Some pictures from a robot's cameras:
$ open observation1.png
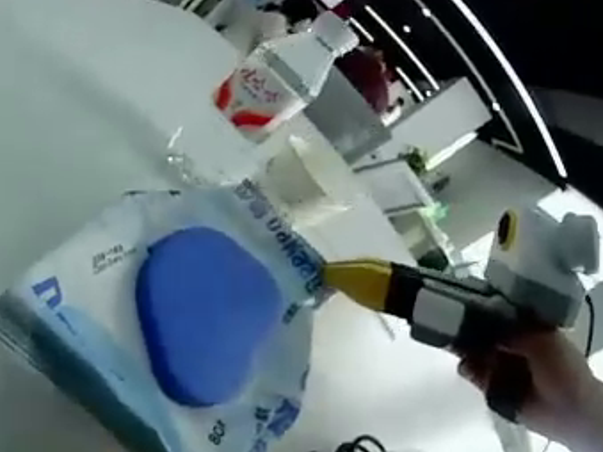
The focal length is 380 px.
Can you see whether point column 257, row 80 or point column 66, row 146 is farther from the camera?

Point column 257, row 80

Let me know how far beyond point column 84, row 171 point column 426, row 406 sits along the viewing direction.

18 cm

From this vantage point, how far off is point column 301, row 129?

58 cm

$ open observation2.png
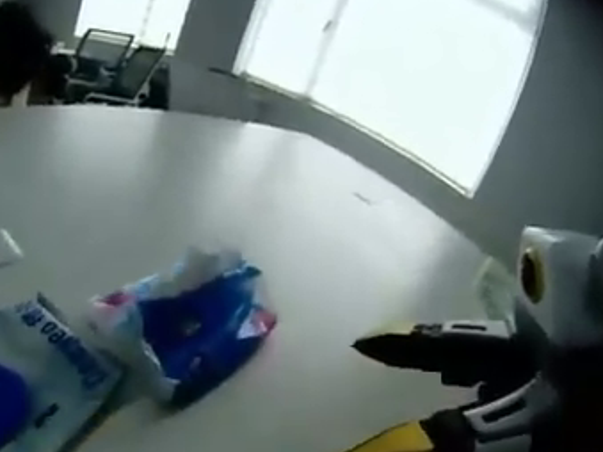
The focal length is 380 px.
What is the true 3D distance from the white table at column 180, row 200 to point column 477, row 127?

173 cm

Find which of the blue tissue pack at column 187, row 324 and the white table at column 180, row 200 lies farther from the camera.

The white table

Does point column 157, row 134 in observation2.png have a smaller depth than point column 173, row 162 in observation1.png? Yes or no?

No

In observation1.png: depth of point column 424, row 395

38 cm

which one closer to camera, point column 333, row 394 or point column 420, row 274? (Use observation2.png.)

Point column 333, row 394

